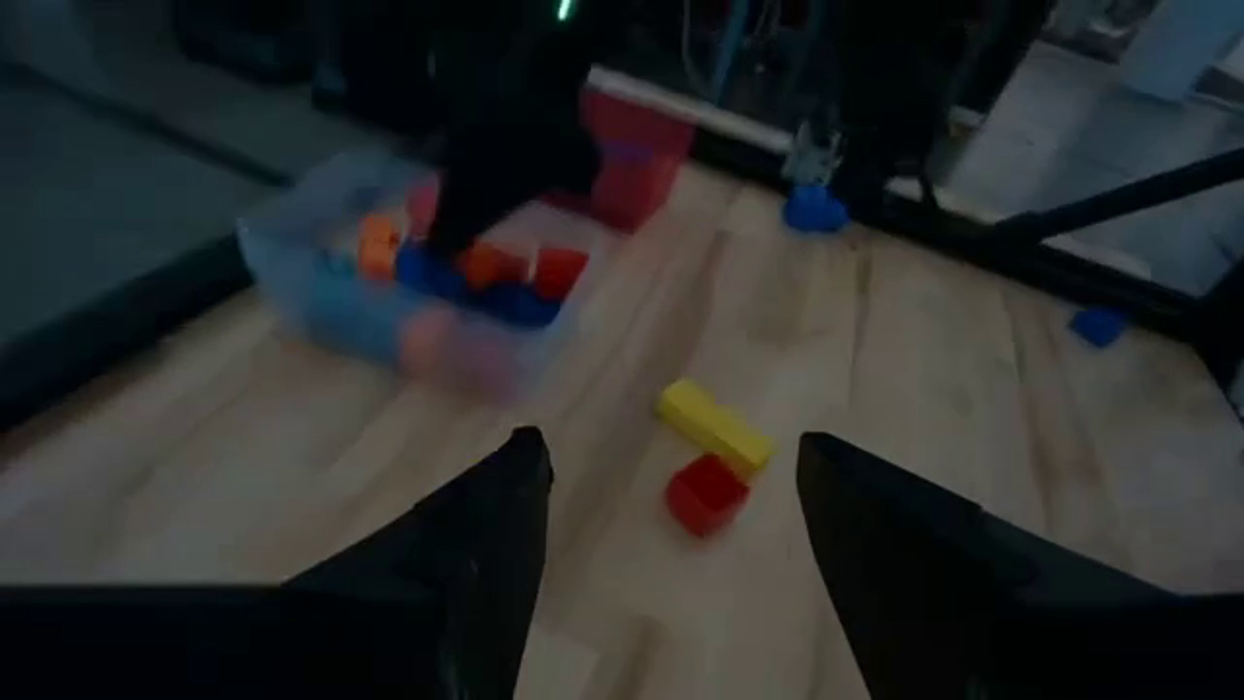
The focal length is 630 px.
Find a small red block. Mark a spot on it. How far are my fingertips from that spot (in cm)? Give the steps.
Where the fingertips would meet: at (685, 465), depth ≈ 11.0 cm
Small red block: at (706, 492), depth ≈ 32.5 cm
Ahead = object depth - fingertip depth = 32.5 - 11.0 = 21.5 cm
Right of the fingertips ≈ 3.1 cm
Down from the fingertips ≈ 5.2 cm
Distance = √(ahead² + right² + down²) = √(21.5² + 3.1² + 5.2²) = 22.3 cm
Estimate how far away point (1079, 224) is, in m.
0.601
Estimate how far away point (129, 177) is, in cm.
190.0
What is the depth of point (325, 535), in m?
0.289
